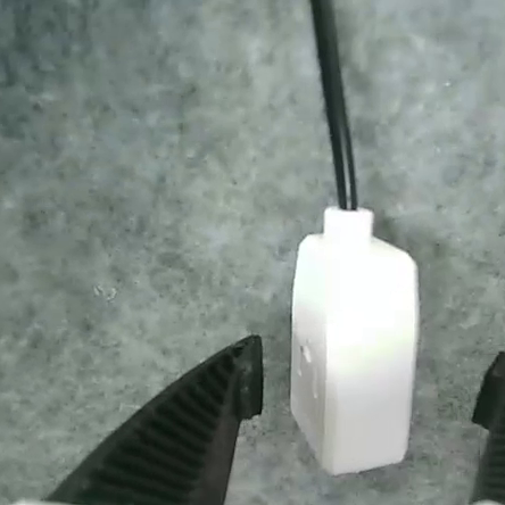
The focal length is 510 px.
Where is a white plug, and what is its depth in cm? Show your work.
Location: (357, 287)
Edges: (352, 471), (358, 210)
Size in the image = √((358 − 352)² + (471 − 210)²) = 261 px
True size ≈ 5.9 cm
Depth = focal length × true size / size in the image = 510 × 5.9 / 261 = 11.5 cm
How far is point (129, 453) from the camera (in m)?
0.09
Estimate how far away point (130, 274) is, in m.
0.13
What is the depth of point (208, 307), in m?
0.13
